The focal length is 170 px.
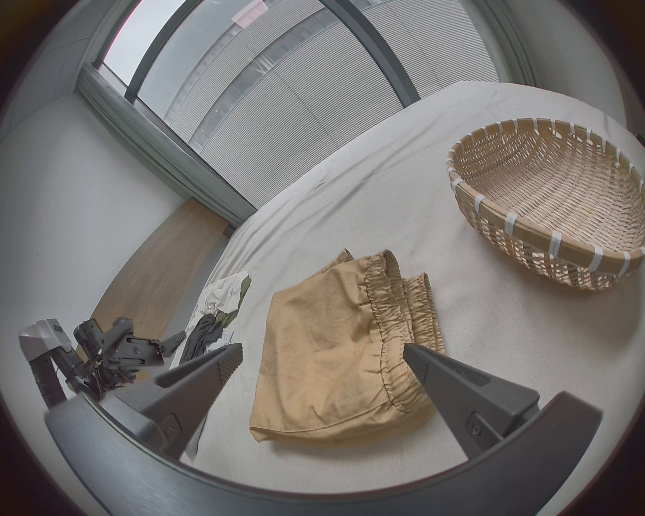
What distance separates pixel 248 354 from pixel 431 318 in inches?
13.97

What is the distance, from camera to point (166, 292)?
0.774 meters

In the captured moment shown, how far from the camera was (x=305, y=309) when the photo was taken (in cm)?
26.1

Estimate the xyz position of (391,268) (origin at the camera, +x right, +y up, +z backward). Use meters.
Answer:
(0.076, -0.010, -0.184)

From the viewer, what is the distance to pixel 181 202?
112.9cm

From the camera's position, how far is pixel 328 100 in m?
0.842

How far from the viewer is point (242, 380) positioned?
290 mm

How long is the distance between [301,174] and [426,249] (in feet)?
3.813

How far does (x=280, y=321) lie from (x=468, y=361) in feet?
0.832

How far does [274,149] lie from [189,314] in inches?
46.86

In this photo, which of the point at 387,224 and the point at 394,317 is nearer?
the point at 394,317

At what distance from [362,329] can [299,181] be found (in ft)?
3.228

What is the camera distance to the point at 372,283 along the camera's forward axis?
185mm

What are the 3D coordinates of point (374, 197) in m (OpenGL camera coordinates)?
(0.115, 0.137, -0.368)

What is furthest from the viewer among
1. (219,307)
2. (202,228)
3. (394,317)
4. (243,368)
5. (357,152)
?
(202,228)

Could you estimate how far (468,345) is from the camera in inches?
4.72

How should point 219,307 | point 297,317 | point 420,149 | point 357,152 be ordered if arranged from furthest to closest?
1. point 357,152
2. point 219,307
3. point 420,149
4. point 297,317

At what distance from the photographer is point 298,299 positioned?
28.2 cm

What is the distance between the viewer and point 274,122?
0.934 meters

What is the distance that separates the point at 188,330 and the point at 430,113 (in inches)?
48.97

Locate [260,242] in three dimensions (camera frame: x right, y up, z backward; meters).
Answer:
(-0.251, 0.067, -0.681)

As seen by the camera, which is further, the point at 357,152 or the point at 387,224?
the point at 357,152

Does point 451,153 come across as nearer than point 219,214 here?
Yes
